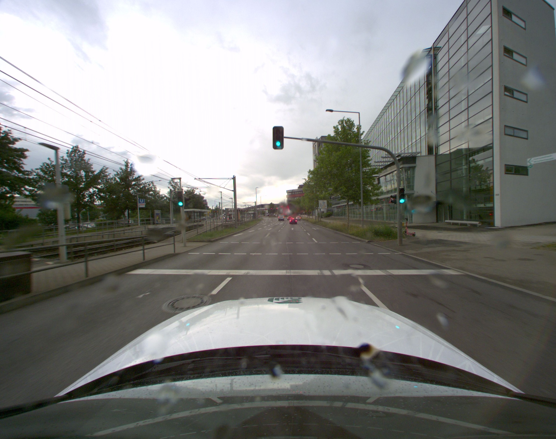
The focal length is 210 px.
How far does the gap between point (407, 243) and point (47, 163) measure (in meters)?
42.8

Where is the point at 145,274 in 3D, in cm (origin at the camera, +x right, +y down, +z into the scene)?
(-388, 157, 591)

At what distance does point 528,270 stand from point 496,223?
18.4m

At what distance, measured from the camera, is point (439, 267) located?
20.8 ft

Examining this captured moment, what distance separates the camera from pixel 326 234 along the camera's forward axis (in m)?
19.1

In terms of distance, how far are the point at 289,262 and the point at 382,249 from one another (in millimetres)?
5242

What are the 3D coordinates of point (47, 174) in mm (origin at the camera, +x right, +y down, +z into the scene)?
(-31799, -5856, 28234)

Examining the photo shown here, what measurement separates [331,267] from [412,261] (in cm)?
302

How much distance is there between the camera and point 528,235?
11.6m

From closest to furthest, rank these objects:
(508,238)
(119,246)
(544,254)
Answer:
(544,254) → (508,238) → (119,246)

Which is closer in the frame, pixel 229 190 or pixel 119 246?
pixel 119 246

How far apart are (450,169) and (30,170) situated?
50044 mm

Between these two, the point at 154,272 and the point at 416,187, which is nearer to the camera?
the point at 154,272

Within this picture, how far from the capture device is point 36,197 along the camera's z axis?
1150 inches

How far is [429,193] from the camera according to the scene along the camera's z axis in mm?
27482

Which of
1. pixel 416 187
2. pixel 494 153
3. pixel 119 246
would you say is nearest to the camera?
pixel 119 246

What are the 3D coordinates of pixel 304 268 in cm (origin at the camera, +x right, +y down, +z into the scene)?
(68, 153, 635)

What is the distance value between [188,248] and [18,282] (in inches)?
263

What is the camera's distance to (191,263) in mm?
7342

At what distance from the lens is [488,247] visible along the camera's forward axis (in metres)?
8.57

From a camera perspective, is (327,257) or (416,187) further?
(416,187)

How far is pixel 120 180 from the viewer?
41542 mm

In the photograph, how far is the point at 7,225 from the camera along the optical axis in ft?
93.5
